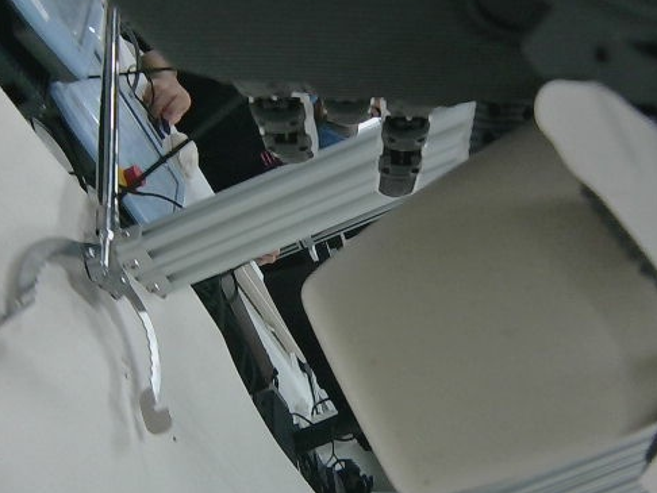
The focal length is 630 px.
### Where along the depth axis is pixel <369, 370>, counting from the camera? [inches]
4.5 in.

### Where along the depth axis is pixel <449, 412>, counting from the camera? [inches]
4.4 in.

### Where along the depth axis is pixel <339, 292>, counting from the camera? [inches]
4.6 in.

